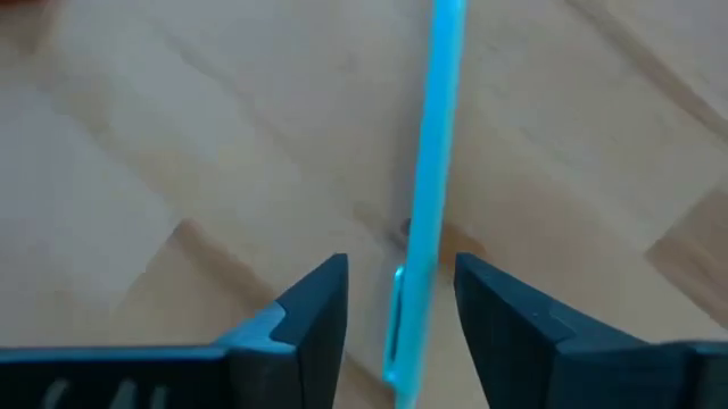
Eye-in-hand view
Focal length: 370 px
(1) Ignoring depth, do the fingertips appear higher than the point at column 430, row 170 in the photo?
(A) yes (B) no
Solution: (B)
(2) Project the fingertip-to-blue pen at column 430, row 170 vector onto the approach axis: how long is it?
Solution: 9 millimetres.
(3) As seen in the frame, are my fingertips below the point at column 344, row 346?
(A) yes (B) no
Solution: (B)
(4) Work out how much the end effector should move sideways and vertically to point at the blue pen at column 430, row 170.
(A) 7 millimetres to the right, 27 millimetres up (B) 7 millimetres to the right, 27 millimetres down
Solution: (A)
